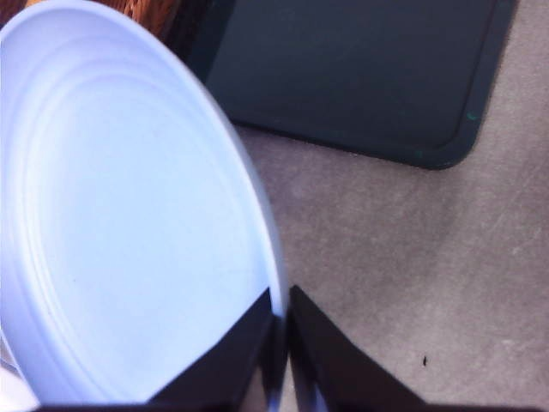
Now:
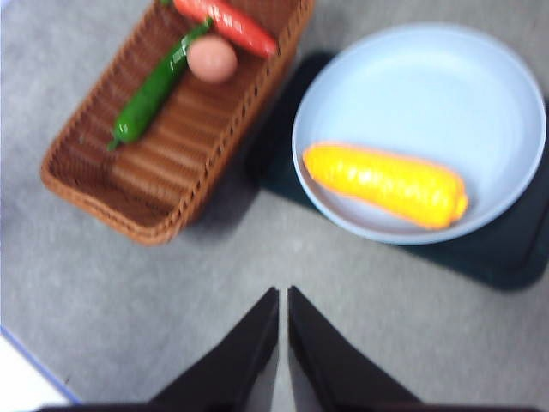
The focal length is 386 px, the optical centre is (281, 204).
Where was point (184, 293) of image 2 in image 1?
hidden
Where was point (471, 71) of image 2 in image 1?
out of view
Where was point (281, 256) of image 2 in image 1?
hidden
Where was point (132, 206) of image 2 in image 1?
hidden
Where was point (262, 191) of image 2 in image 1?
hidden
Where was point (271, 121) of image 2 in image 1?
[176, 31]
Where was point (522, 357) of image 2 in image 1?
[462, 233]
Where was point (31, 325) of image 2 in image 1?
out of view
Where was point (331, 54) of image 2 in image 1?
out of view
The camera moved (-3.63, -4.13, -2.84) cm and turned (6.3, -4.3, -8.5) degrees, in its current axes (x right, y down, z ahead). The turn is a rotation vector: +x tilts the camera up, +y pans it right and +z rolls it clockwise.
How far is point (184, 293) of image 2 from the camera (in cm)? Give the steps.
Same point in image 1: hidden, so can't triangulate
Depth by eye ≈ 36.6 cm
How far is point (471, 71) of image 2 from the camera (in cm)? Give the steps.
Same point in image 1: out of view, so can't triangulate
Depth by eye ≈ 34.6 cm
